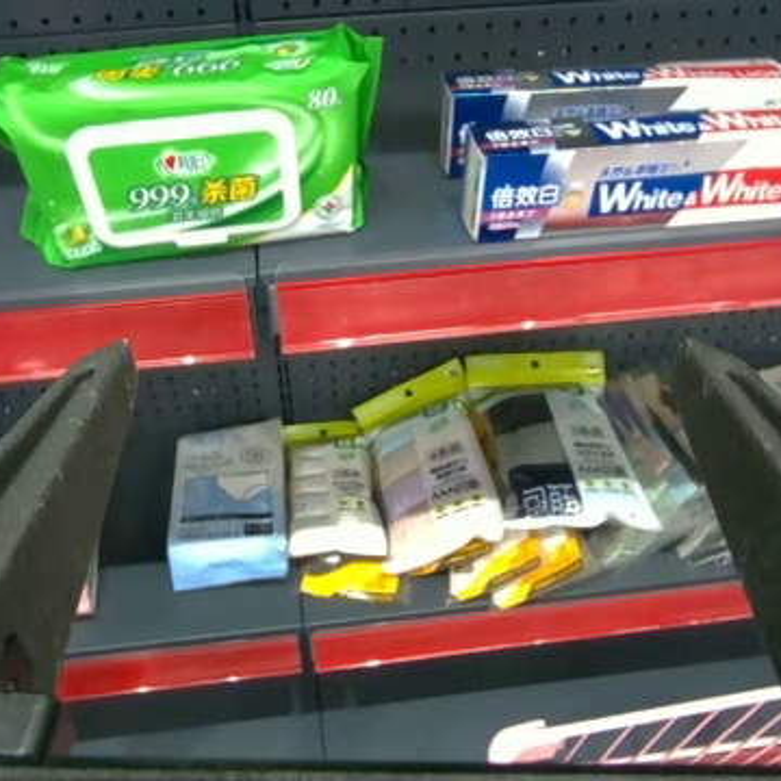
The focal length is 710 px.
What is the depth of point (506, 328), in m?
0.45
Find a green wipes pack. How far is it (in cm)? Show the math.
Location: (185, 144)
Edge pixels: (21, 165), (365, 131)
Apparent size = √((365 - 21)² + (165 - 131)²) = 346 px
Physical size ≈ 18.5 cm
Depth = focal length × physical size / apparent size = 710 × 18.5 / 346 = 38.0 cm
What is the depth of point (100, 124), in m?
0.36
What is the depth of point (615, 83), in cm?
47.9
